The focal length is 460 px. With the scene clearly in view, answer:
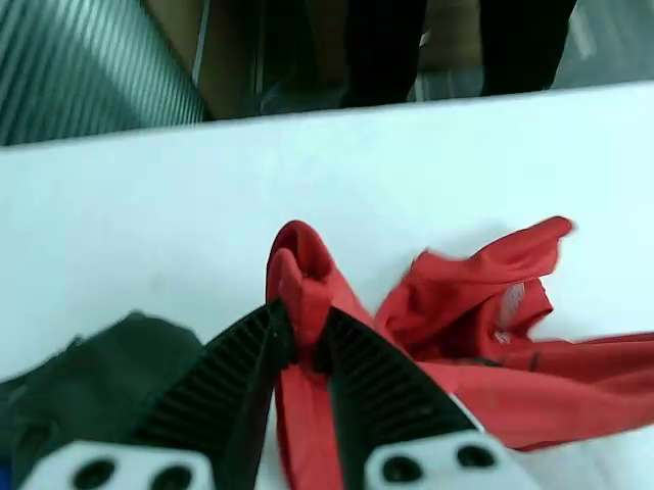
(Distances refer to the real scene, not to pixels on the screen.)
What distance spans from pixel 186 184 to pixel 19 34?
541 mm

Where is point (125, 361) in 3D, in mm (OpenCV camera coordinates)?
(-144, 83, 331)

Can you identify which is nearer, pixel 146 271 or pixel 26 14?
pixel 146 271

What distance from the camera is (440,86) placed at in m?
1.440

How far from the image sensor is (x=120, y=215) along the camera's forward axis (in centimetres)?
45.2

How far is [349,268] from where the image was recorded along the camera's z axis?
1.292 ft

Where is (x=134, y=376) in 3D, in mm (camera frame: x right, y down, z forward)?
(-135, 91, 325)

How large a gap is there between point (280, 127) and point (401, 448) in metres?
0.428

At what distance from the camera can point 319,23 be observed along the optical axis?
139.9 cm

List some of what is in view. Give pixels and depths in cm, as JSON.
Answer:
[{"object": "red shirt", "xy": [492, 338], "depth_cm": 33.0}, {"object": "dark garment", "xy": [92, 378], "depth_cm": 32.5}]

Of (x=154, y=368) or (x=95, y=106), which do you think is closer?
(x=154, y=368)

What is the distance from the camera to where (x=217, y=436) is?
0.084m

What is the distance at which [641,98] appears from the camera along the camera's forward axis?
0.425m

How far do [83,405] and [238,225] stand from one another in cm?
19.1

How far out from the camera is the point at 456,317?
337 millimetres

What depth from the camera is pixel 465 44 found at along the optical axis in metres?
1.456

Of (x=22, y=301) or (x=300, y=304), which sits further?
(x=22, y=301)

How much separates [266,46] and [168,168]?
4.578ft
